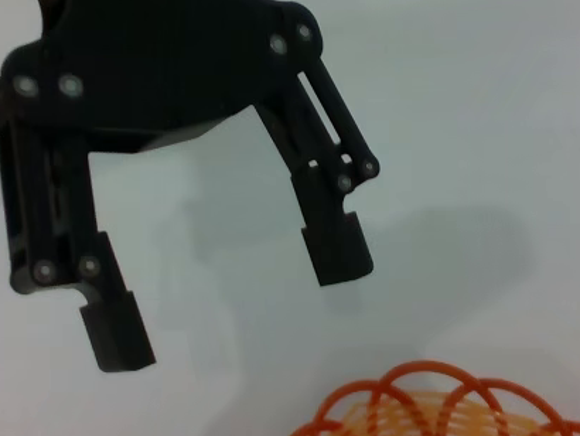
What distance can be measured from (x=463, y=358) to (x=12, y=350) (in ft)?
0.644

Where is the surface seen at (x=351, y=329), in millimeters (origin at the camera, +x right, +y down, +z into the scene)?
(28, 50, 388)

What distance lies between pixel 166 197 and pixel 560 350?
0.207 meters

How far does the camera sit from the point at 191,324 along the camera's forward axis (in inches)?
15.24

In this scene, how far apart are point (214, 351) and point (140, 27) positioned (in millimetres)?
214

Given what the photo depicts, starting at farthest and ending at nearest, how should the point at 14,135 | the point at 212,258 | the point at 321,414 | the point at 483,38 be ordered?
the point at 483,38 → the point at 212,258 → the point at 321,414 → the point at 14,135

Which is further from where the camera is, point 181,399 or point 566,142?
point 566,142

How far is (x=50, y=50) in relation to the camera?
0.590ft

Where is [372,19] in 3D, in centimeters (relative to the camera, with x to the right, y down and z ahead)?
(5.6, -13.5, 57.6)

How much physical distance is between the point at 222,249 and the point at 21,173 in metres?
0.242

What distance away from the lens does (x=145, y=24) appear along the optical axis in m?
0.189

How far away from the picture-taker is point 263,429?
351 mm

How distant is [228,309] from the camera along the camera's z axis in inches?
15.52

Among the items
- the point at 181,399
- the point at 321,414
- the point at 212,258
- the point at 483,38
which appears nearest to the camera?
the point at 321,414

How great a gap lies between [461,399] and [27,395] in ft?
0.586

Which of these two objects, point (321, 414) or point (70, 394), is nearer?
point (321, 414)

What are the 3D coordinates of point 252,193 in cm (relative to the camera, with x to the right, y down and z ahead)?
(-2.0, -1.3, 45.0)

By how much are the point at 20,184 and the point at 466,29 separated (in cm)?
44.0

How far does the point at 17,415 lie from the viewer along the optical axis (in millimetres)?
353

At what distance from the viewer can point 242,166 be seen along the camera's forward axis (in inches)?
18.33

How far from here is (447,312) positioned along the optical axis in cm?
39.6

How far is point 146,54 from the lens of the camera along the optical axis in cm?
18.9

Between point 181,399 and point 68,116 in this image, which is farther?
point 181,399
